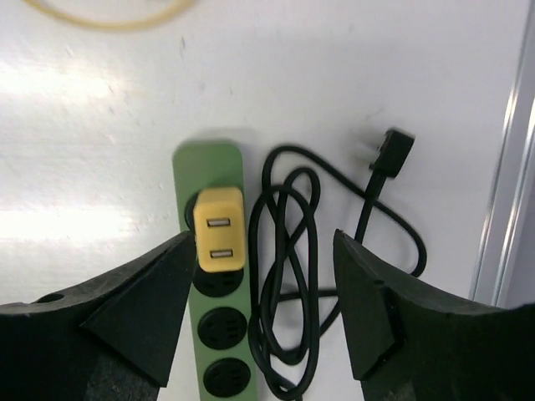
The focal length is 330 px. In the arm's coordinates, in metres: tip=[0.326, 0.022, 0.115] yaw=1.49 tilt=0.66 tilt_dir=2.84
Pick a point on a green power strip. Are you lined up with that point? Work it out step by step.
Green power strip: pixel (210, 171)
Spot straight below the gripper: (245, 191)
Gap right in the picture ≈ -0.025 m
Gap up in the picture ≈ 0.020 m
Picture right, in the arm's axes = (cos(yaw), sin(yaw)) = (cos(1.49), sin(1.49)) = (0.081, 0.997)
Picture up, in the arm's axes = (-sin(yaw), cos(yaw)) = (-0.997, 0.081)
Move = gap right * picture right + gap up * picture up = -0.025 * (0.081, 0.997) + 0.020 * (-0.997, 0.081) = (-0.022, -0.023) m
New position = tip + move = (0.326, 0.022) + (-0.022, -0.023) = (0.304, -0.001) m
Distance to move = sqrt((-0.022)^2 + (-0.023)^2) = 0.032 m
Lined up (within 0.02 m)? 0.032 >= 0.02, so no
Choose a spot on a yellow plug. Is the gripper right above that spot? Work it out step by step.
Yellow plug: pixel (219, 239)
Spot straight below the gripper: (245, 191)
Gap right in the picture ≈ -0.019 m
Gap up in the picture ≈ -0.010 m
Picture right, in the arm's axes = (cos(yaw), sin(yaw)) = (cos(1.49), sin(1.49)) = (0.081, 0.997)
Picture up, in the arm's axes = (-sin(yaw), cos(yaw)) = (-0.997, 0.081)
Move = gap right * picture right + gap up * picture up = -0.019 * (0.081, 0.997) + (-0.010) * (-0.997, 0.081) = (0.008, -0.020) m
New position = tip + move = (0.326, 0.022) + (0.008, -0.020) = (0.334, 0.002) m
Distance to move = sqrt(0.008^2 + (-0.020)^2) = 0.022 m
Lined up (within 0.02 m)? 0.022 >= 0.02, so no
